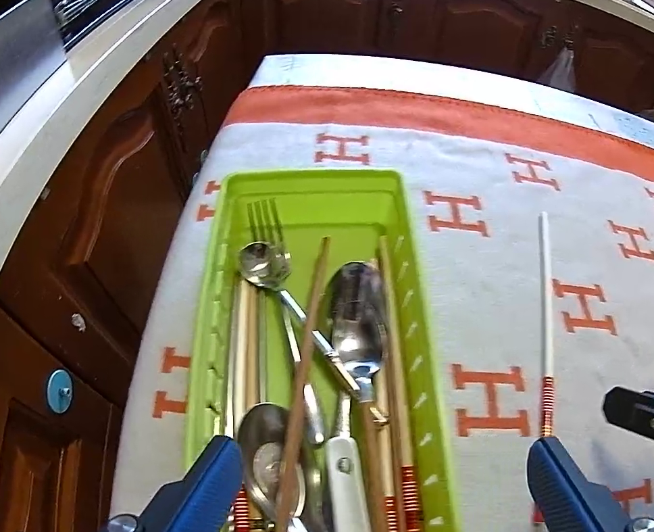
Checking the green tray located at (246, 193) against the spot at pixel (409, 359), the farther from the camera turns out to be the green tray located at (246, 193).
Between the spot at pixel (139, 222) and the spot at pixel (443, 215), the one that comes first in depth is the spot at pixel (443, 215).
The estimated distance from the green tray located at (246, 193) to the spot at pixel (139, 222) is 10.4in.
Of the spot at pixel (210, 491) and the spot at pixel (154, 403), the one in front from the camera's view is the spot at pixel (210, 491).
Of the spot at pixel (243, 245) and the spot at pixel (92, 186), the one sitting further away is the spot at pixel (92, 186).
